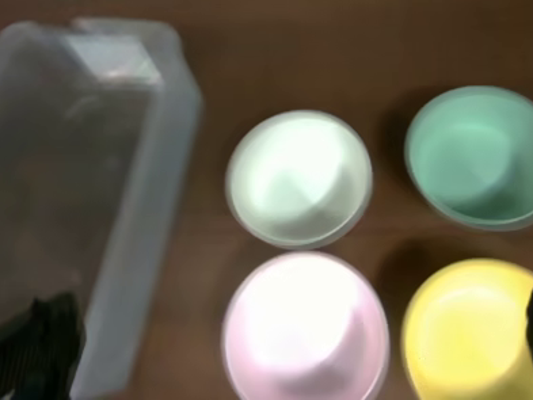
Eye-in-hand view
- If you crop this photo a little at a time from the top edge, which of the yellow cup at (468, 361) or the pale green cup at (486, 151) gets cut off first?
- The pale green cup
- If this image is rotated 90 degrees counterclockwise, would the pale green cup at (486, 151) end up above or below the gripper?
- Above
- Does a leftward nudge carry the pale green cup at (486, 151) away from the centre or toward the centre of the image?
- Toward the centre
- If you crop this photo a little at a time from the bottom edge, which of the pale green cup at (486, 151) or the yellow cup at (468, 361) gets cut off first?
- The yellow cup
